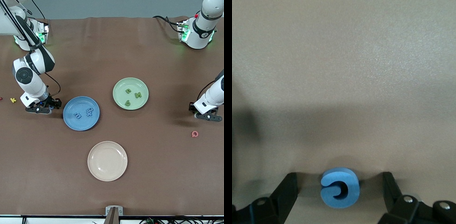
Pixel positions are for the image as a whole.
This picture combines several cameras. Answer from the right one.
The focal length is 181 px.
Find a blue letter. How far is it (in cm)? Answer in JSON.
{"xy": [340, 187], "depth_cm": 14.3}
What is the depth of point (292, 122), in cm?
14.2
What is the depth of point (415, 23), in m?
0.132
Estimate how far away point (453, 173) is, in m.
0.145
